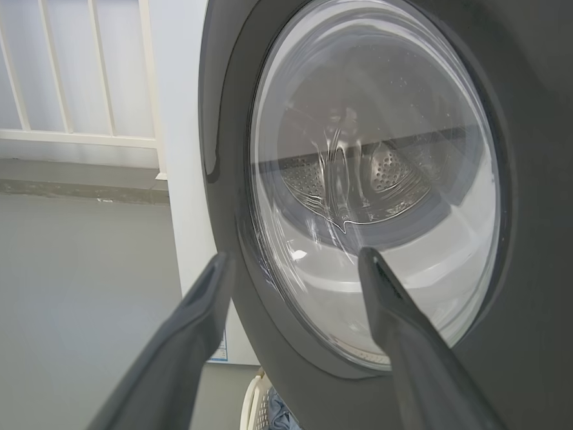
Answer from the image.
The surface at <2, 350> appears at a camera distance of 26.1in.
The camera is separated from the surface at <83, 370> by 24.9in.
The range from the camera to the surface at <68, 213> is 46.0in.
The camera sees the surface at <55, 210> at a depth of 46.5in.
